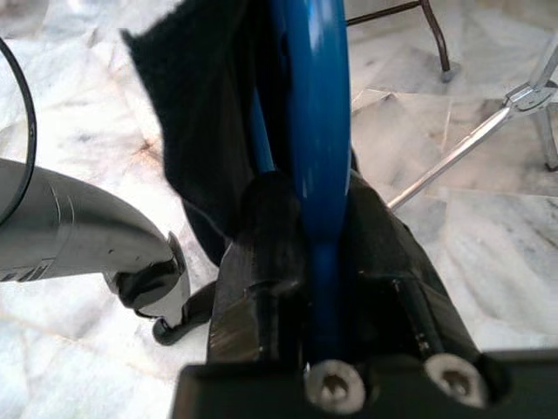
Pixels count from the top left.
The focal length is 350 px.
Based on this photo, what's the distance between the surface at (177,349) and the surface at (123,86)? 88.4cm.
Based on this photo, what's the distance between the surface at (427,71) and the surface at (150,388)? 113.4cm.
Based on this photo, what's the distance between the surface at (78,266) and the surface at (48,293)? 68.6cm.
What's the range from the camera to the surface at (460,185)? 88.2cm.
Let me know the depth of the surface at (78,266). 32.9cm.
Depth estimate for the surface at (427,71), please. 106.7cm.
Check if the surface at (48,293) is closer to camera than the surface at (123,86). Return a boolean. True
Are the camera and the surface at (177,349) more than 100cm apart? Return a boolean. False
